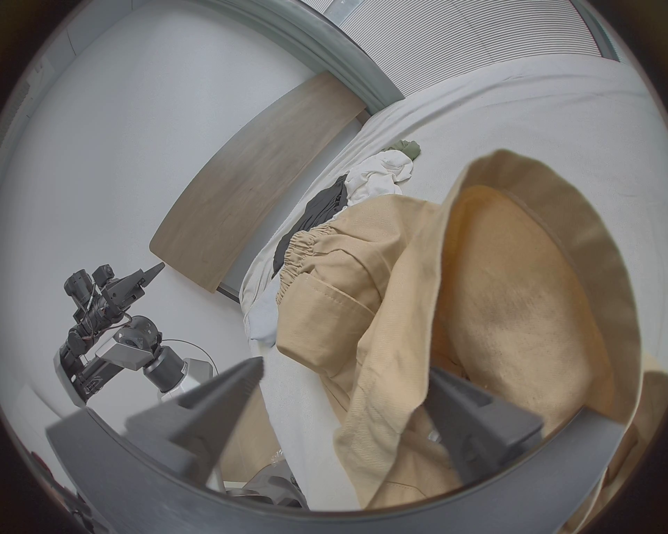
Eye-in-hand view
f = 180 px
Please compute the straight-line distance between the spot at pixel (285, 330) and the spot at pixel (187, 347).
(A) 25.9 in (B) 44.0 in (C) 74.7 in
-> B
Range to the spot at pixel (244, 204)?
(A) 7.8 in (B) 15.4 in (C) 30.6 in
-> C
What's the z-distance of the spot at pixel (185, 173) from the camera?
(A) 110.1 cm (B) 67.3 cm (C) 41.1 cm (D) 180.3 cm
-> B
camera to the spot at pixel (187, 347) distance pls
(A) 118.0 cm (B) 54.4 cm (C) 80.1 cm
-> C
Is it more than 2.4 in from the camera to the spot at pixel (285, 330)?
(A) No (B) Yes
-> B
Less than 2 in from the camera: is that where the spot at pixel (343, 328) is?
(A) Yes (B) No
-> B
